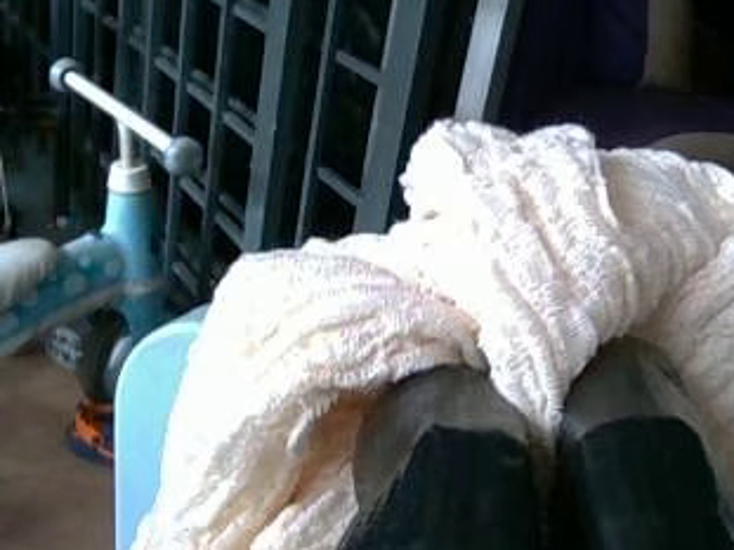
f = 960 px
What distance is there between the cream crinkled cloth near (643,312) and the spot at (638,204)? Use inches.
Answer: 0.6
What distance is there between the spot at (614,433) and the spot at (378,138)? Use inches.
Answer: 37.7
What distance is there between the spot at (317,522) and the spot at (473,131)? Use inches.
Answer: 1.9
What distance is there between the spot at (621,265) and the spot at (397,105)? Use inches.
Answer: 35.9
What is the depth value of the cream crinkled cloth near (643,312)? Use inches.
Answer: 3.8
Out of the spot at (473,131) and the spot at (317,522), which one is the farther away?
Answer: spot at (473,131)
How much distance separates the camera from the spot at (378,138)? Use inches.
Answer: 40.0
